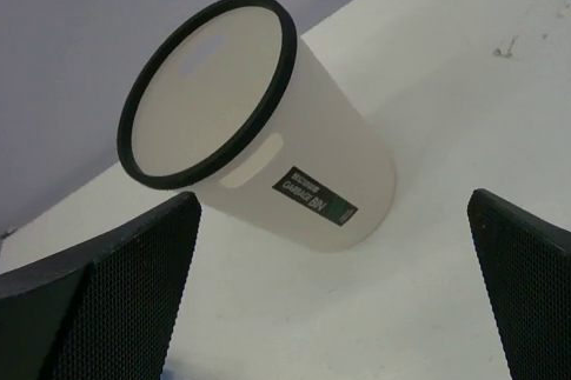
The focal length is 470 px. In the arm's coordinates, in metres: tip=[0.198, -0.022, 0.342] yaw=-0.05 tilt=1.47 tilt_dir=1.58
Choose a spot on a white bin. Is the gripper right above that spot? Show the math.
White bin: pixel (313, 167)
Where the gripper would land: (541, 344)
Error right in the image: about -0.134 m
Error up in the image: about 0.135 m
Image right, in the arm's axes = (cos(yaw), sin(yaw)) = (cos(-0.05), sin(-0.05)) = (0.999, -0.050)
Image up, in the arm's axes = (-sin(yaw), cos(yaw)) = (0.050, 0.999)
Move = error right * image right + error up * image up = -0.134 * (0.999, -0.050) + 0.135 * (0.050, 0.999) = (-0.127, 0.142) m
Goal = tip + move = (0.198, -0.022) + (-0.127, 0.142) = (0.071, 0.120) m
Length of the move = sqrt((-0.127)^2 + 0.142^2) = 0.191 m
Lined up (within 0.02 m)? 0.191 >= 0.02, so no
